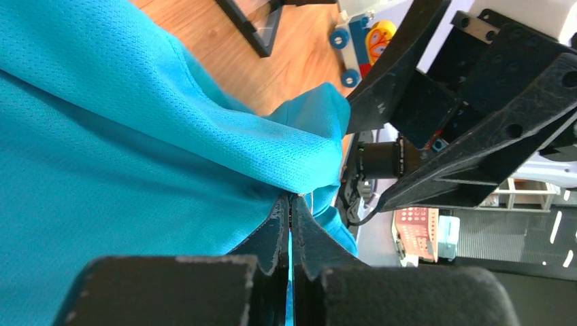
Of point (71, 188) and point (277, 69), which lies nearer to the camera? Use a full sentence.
Between point (71, 188) and point (277, 69), the one closer to the camera is point (71, 188).
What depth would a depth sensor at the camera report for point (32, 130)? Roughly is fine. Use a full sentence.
In camera coordinates, point (32, 130) has a depth of 5 inches.
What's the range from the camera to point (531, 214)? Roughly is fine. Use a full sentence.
From the viewpoint of this photo, point (531, 214) is 151 inches away.
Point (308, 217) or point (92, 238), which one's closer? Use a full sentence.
From the camera's viewpoint, the closer of point (92, 238) and point (308, 217) is point (308, 217).
